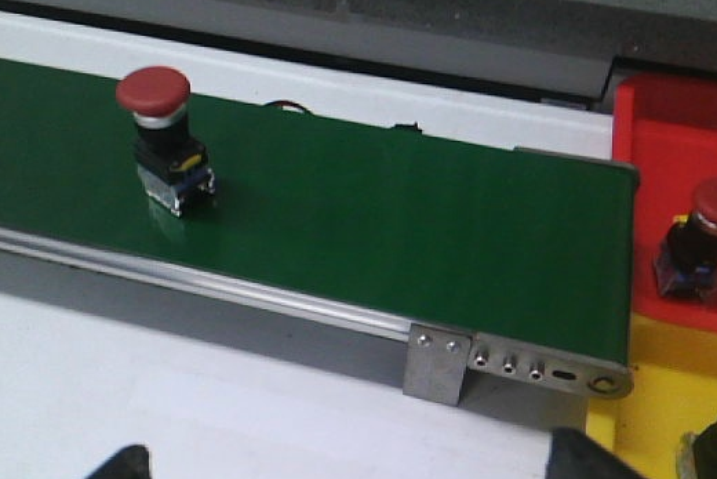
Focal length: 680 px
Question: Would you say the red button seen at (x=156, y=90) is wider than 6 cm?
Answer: No.

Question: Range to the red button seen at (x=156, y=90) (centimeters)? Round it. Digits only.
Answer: 36

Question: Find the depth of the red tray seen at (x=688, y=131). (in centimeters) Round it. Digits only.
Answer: 55

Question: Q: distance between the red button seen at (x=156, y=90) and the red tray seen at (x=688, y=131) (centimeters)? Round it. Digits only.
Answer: 42

